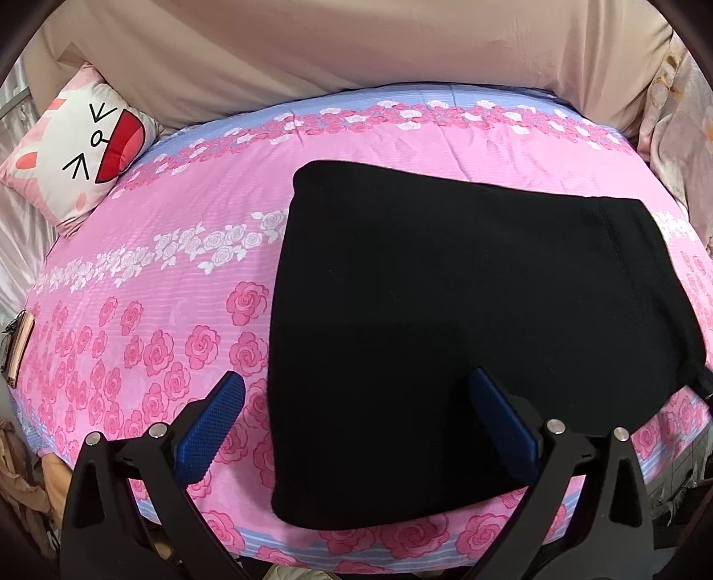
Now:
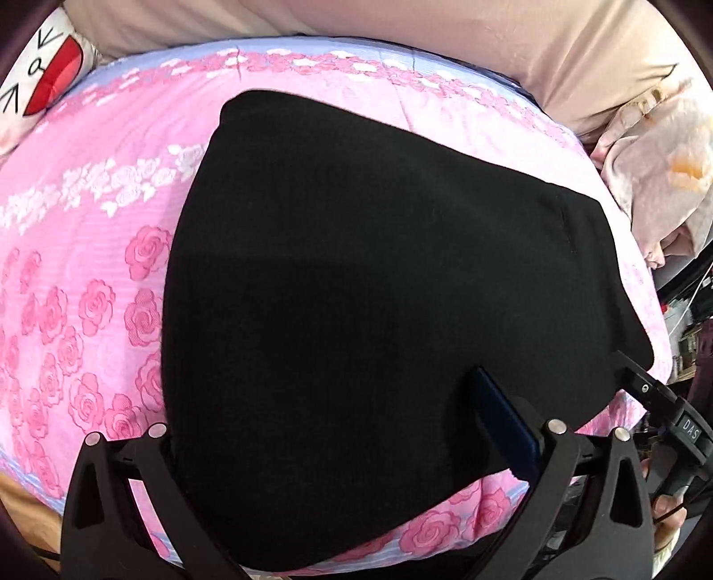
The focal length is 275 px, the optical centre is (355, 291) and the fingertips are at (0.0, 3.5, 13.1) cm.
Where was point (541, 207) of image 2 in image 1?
[586, 225]
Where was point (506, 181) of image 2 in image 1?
[549, 207]
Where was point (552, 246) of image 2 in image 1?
[600, 263]
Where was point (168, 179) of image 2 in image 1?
[257, 241]
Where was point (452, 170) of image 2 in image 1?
[498, 210]
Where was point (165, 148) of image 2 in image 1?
[249, 215]
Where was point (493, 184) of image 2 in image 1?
[537, 214]
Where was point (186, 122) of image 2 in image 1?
[263, 189]
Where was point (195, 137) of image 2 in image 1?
[274, 203]
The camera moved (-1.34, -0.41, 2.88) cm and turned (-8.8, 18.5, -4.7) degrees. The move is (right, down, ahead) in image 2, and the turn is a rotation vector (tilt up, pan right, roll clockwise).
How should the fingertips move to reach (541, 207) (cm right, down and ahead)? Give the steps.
In image 1: (586, 225)
Lens distortion: too large to triangulate
Depth ~ 16.2 cm
Right of the camera ~ 13.7 cm
Down from the camera ~ -6.2 cm
From the fingertips = (right, down, depth) - fingertips = (13.7, -6.2, 16.2) - (0.0, 3.5, 13.1) = (13.7, -9.7, 3.1) cm
If I closed now, would that point be between the fingertips? no
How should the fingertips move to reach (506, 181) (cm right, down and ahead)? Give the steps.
In image 1: (549, 207)
Lens distortion: too large to triangulate
Depth ~ 16.4 cm
Right of the camera ~ 10.9 cm
Down from the camera ~ -7.9 cm
From the fingertips = (right, down, depth) - fingertips = (10.9, -7.9, 16.4) - (0.0, 3.5, 13.1) = (10.9, -11.4, 3.3) cm
If I closed now, would that point be between the fingertips? no
